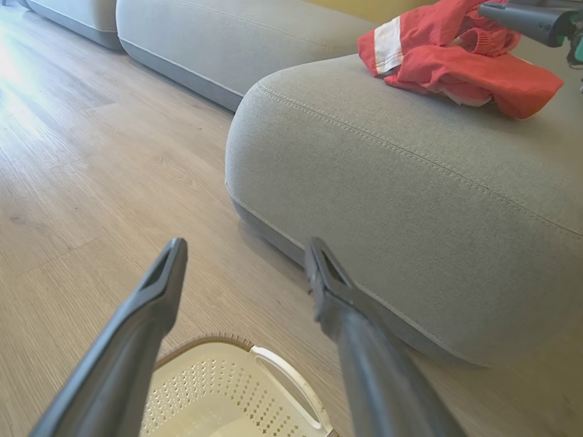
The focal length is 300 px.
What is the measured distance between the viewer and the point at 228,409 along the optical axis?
0.414 meters

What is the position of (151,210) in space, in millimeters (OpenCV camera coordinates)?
(-340, -18, 686)

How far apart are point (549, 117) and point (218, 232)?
2.095 feet

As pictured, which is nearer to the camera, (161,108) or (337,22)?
(337,22)

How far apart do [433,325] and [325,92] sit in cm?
37.5

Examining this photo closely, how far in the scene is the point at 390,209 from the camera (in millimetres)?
413

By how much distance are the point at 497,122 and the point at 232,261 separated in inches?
19.95

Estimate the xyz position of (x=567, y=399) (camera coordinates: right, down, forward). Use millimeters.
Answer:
(494, 325, 568)

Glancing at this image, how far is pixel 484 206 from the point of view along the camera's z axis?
359 millimetres

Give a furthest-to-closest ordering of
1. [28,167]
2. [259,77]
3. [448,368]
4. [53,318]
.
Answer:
[259,77] > [28,167] > [448,368] > [53,318]

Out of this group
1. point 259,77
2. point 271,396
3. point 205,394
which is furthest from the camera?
point 259,77

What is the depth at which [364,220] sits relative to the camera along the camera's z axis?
441 mm

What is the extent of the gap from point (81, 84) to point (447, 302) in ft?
4.656

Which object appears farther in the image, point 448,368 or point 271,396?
point 448,368

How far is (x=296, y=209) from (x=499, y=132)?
0.974 feet

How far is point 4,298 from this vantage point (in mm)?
459

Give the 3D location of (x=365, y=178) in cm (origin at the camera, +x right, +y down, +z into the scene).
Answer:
(9.8, -5.5, 41.7)

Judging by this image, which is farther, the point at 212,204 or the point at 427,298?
the point at 212,204

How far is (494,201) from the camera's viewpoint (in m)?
0.356

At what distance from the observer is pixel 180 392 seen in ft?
1.209

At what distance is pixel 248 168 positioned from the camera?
0.529 meters

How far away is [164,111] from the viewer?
41.61 inches

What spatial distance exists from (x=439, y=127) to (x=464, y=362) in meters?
0.338
